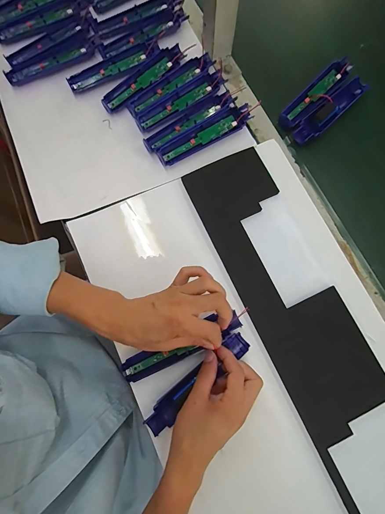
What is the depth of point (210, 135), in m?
0.45
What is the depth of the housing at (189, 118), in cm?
46.5
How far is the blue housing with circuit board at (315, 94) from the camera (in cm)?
49.6
